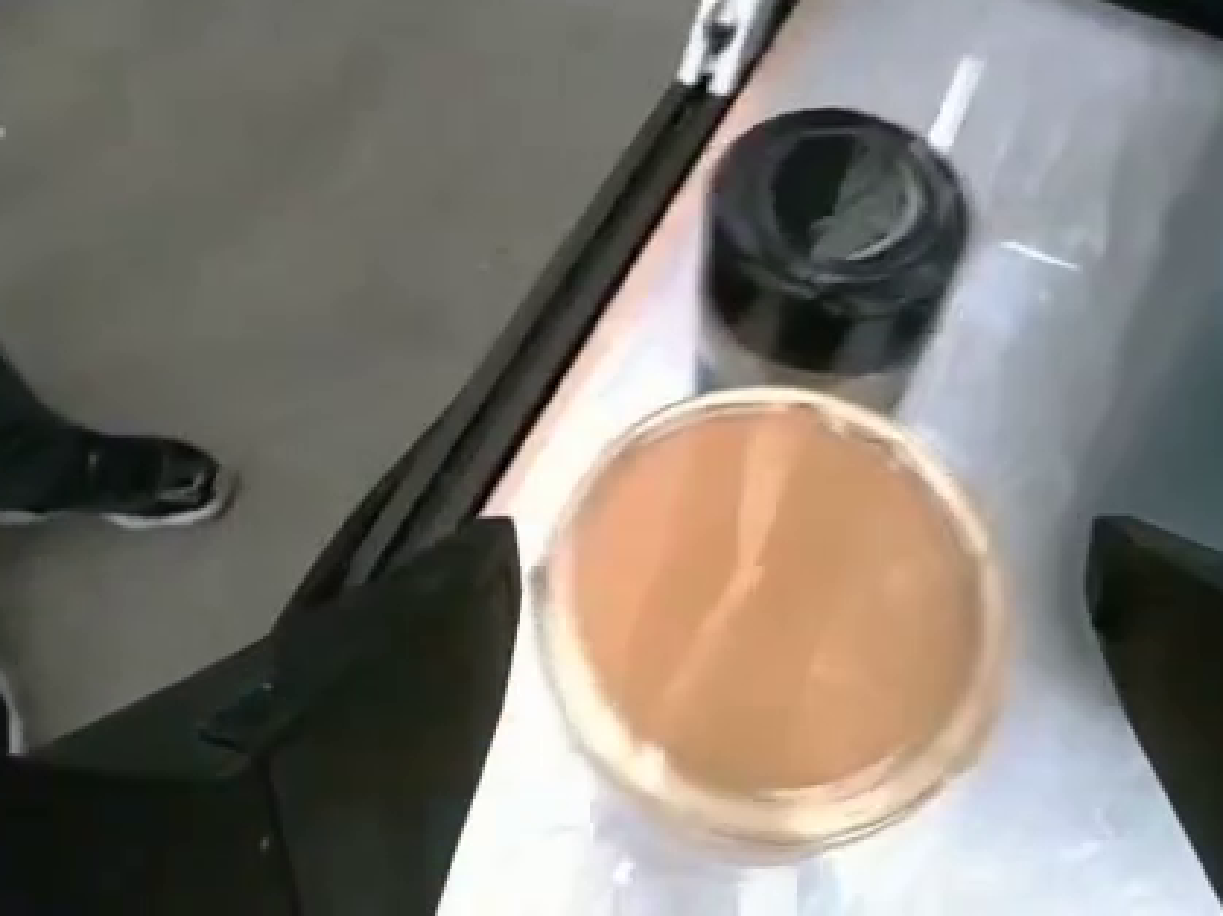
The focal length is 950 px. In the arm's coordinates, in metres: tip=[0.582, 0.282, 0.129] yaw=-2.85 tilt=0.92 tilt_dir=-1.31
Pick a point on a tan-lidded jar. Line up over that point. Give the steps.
Tan-lidded jar: at (772, 608)
Spot straight below the gripper: (796, 614)
Gap right in the image ≈ -0.004 m
Gap up in the image ≈ 0.001 m
Image right, in the arm's axes = (cos(yaw), sin(yaw)) = (cos(-2.85), sin(-2.85)) = (-0.958, -0.287)
Image up, in the arm's axes = (-sin(yaw), cos(yaw)) = (0.287, -0.958)
Move = gap right · image right + gap up · image up = -0.004 · (-0.958, -0.287) + 0.001 · (0.287, -0.958) = (0.004, 0.000) m
New position = tip + move = (0.582, 0.282) + (0.004, 0.000) = (0.586, 0.282) m
Length of the move = √(0.004² + 0.000²) = 0.004 m
Lined up already (within 0.02 m)? 0.004 < 0.02, so yes
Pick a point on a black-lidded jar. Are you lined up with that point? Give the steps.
Black-lidded jar: at (830, 240)
Spot straight below the gripper: (796, 614)
Gap right in the image ≈ 0.006 m
Gap up in the image ≈ 0.058 m
Image right, in the arm's axes = (cos(yaw), sin(yaw)) = (cos(-2.85), sin(-2.85)) = (-0.958, -0.287)
Image up, in the arm's axes = (-sin(yaw), cos(yaw)) = (0.287, -0.958)
Move = gap right · image right + gap up · image up = 0.006 · (-0.958, -0.287) + 0.058 · (0.287, -0.958) = (0.011, -0.057) m
New position = tip + move = (0.582, 0.282) + (0.011, -0.057) = (0.593, 0.225) m
Length of the move = √(0.011² + (-0.057)²) = 0.058 m
Lined up (within 0.02 m)? 0.058 ≥ 0.02, so no
